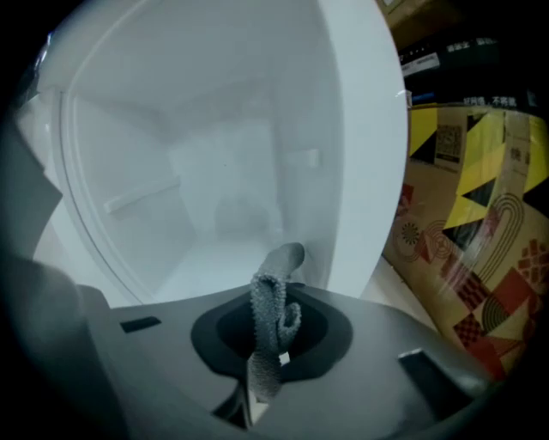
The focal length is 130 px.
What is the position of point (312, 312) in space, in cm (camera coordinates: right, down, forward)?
(2.1, 5.4, 6.4)

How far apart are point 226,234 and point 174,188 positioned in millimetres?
129

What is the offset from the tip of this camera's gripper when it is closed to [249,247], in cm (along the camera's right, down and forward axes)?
(-4.4, 0.2, 12.8)

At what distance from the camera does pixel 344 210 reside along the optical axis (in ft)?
0.194

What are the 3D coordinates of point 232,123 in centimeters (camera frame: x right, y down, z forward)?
(-6.9, -14.8, 16.9)

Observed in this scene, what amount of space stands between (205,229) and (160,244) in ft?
0.280

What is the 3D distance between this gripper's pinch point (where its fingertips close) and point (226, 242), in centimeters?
16.1

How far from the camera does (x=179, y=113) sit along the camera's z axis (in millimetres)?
145

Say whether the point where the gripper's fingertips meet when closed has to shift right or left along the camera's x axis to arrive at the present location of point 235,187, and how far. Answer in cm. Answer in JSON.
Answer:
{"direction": "left", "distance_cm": 6.3}

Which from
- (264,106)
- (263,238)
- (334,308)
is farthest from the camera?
(263,238)

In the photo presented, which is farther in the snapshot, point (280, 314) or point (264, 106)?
point (264, 106)

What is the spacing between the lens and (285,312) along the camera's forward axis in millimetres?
80

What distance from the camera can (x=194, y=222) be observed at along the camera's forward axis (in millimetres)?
226

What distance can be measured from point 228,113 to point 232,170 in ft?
0.304

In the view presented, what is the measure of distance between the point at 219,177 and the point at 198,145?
6.4 centimetres

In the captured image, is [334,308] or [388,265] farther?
[388,265]

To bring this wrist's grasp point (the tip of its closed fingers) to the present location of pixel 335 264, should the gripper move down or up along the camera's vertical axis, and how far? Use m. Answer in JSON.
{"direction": "up", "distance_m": 0.024}

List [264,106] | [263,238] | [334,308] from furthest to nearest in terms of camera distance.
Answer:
[263,238]
[264,106]
[334,308]

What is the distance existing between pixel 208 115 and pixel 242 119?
5.5 cm

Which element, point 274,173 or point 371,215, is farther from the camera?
point 274,173

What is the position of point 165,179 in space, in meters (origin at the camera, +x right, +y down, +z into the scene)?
(-0.192, -0.068, 0.178)

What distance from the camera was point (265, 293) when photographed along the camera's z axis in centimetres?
8.1

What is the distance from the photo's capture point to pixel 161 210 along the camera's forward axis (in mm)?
174

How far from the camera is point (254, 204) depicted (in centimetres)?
22.5

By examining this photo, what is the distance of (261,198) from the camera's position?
0.222 metres

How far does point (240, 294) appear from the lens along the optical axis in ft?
0.257

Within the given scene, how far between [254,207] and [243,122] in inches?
5.58
